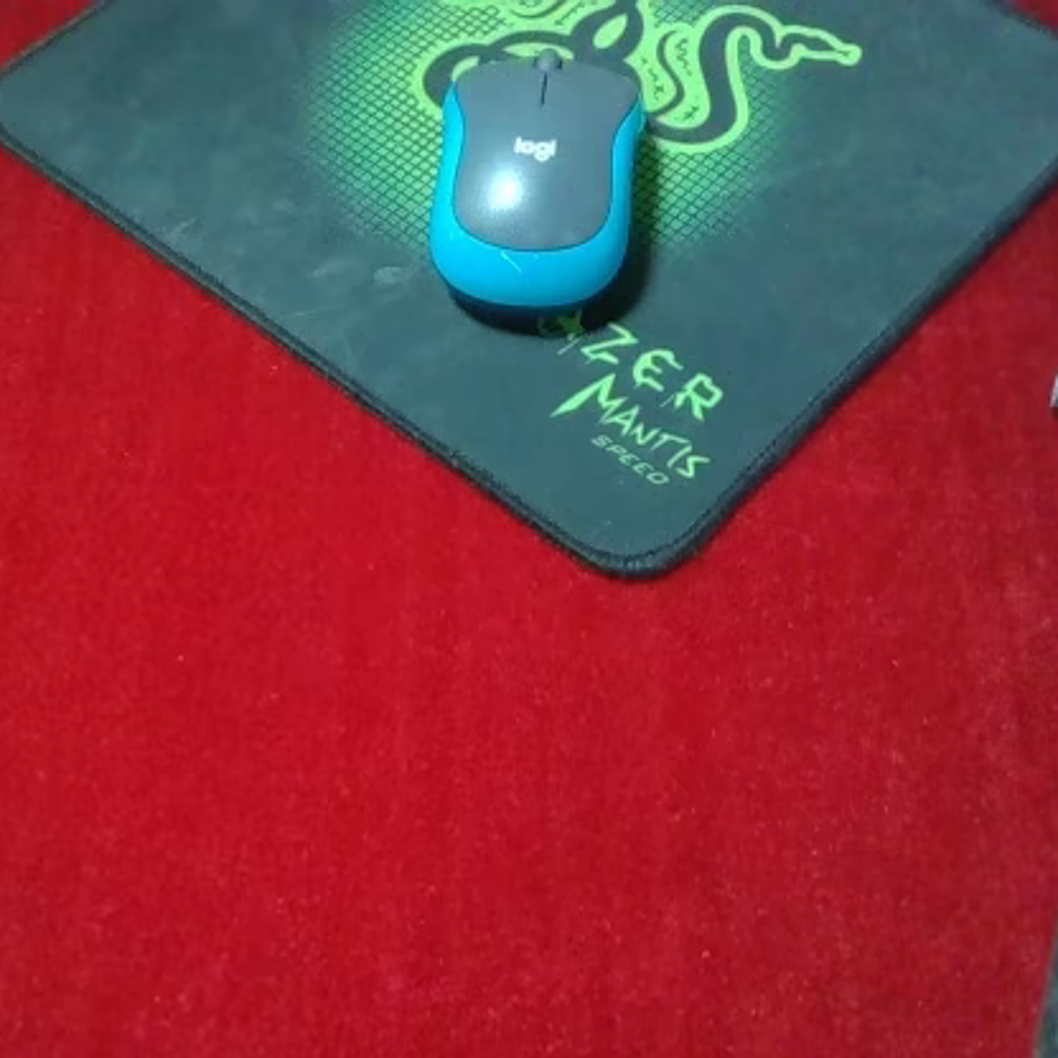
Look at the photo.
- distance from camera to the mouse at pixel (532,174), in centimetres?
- 41.8 centimetres.
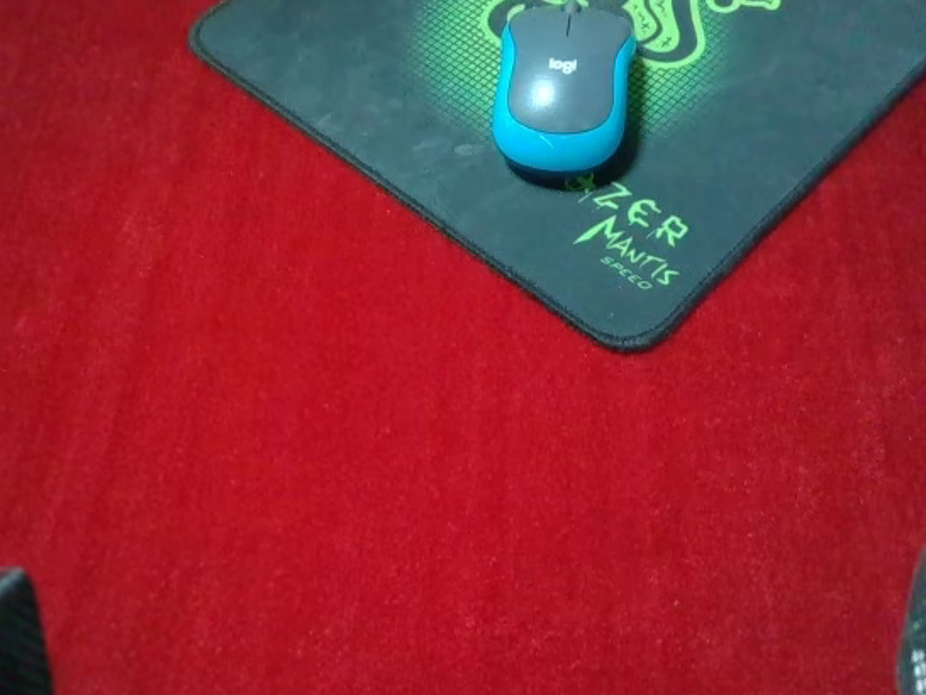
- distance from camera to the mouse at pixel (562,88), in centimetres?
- 41.7 centimetres.
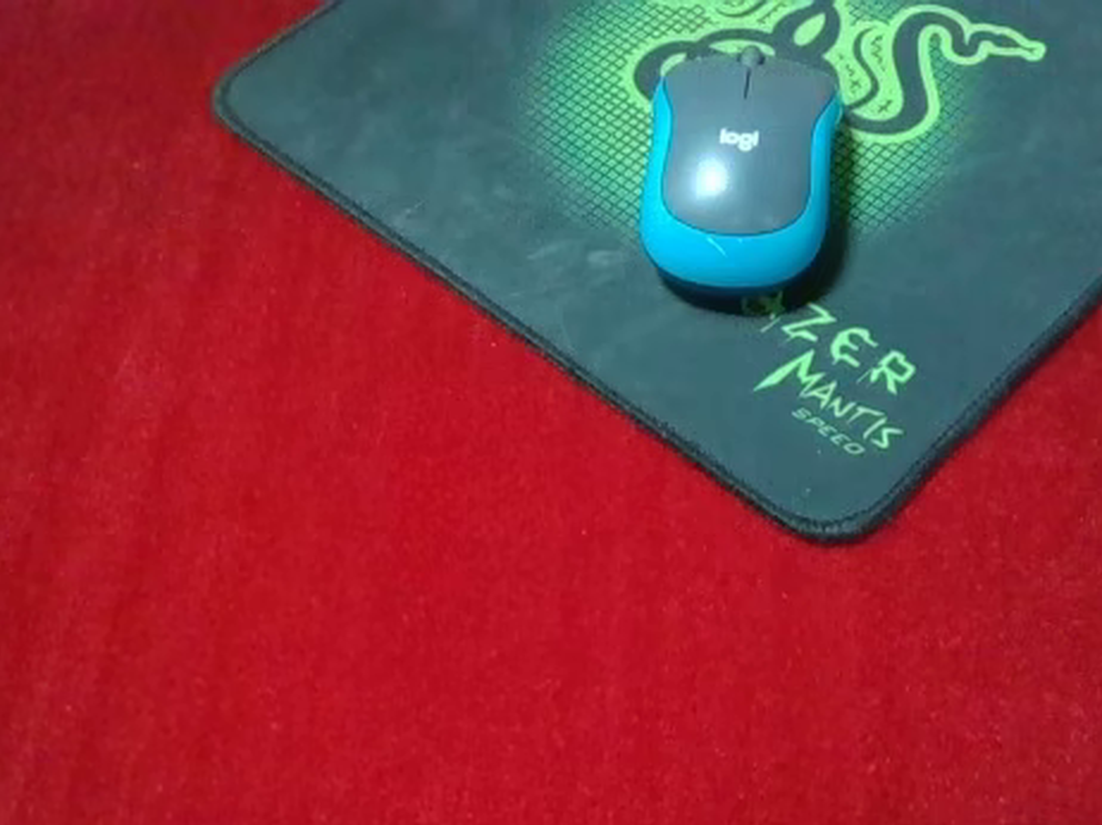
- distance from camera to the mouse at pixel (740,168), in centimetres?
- 41.7 centimetres.
